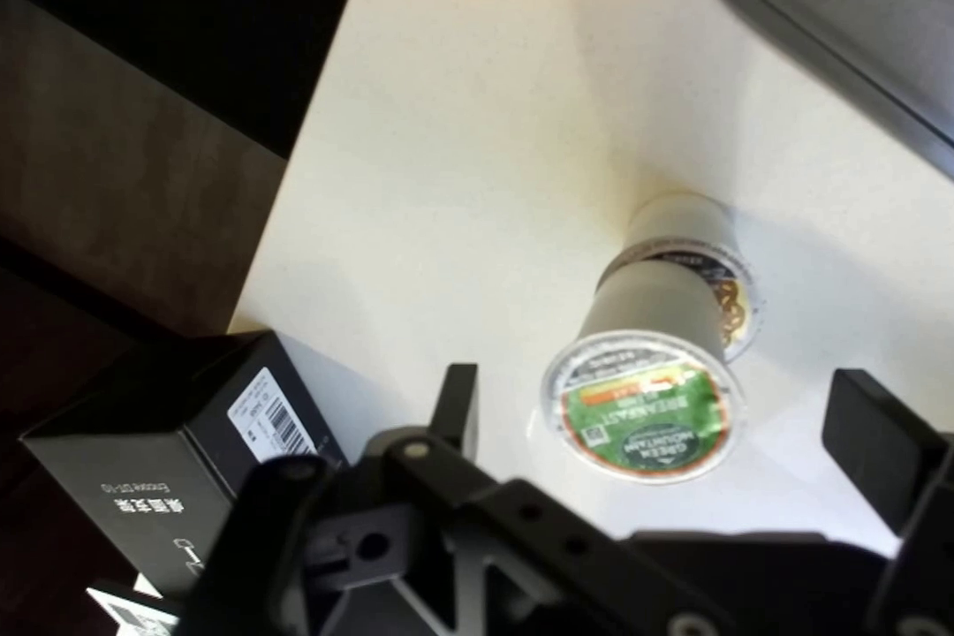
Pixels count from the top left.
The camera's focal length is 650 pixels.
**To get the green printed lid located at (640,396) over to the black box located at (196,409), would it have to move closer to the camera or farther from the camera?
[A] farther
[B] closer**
A

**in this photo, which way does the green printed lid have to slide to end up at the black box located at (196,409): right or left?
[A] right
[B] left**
B

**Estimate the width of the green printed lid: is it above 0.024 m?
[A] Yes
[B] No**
A

